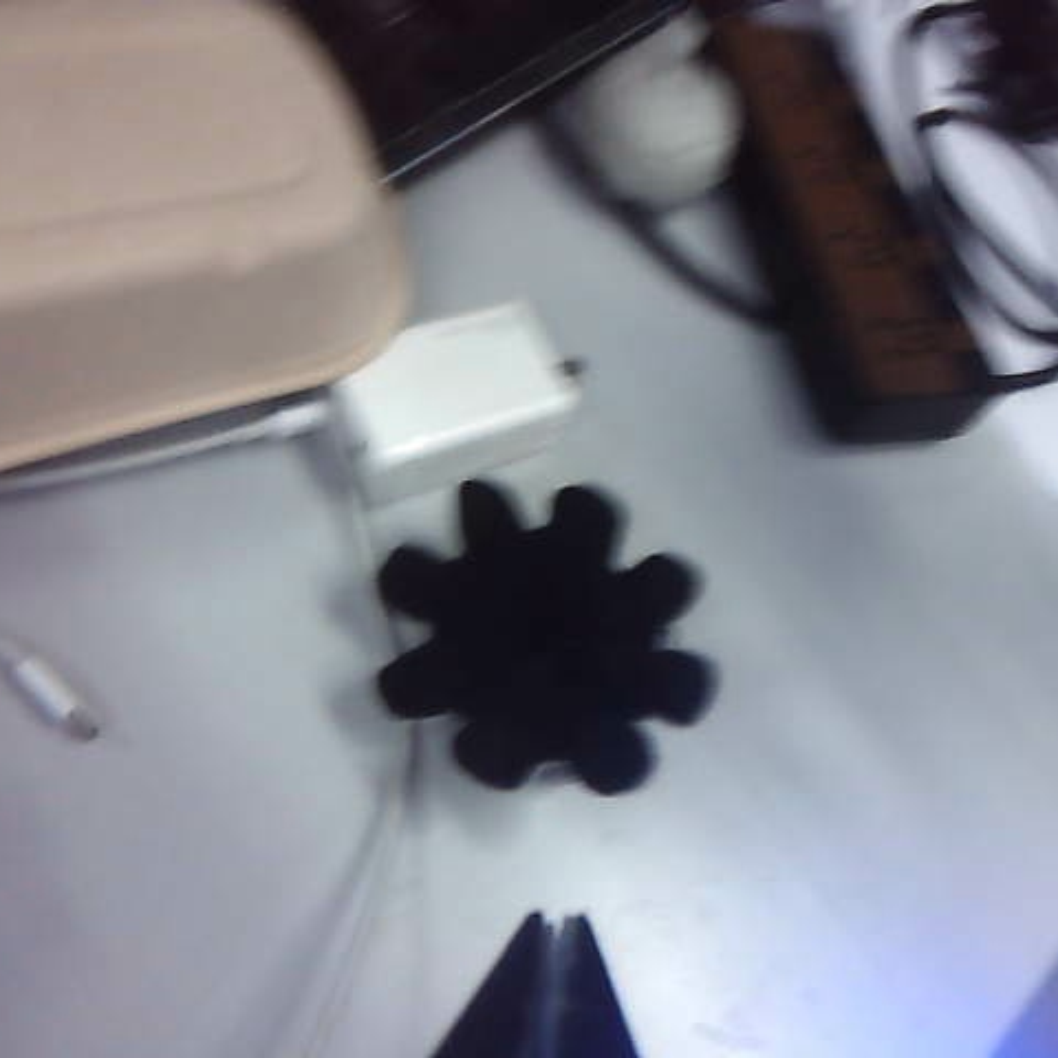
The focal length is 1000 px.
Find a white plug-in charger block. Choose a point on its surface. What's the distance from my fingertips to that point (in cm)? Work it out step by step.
Where the fingertips would meet: pixel (555, 932), depth ≈ 9.5 cm
White plug-in charger block: pixel (466, 395), depth ≈ 30.1 cm
Ahead = object depth - fingertip depth = 30.1 - 9.5 = 20.6 cm
Right of the fingertips ≈ -4.7 cm
Down from the fingertips ≈ -7.9 cm
Distance = sqrt(ahead^2 + right^2 + down^2) = sqrt(20.6^2 + (-4.7)^2 + (-7.9)^2) = 22.6 cm
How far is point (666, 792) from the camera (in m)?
0.304
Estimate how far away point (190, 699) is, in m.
0.266
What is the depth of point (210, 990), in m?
0.240
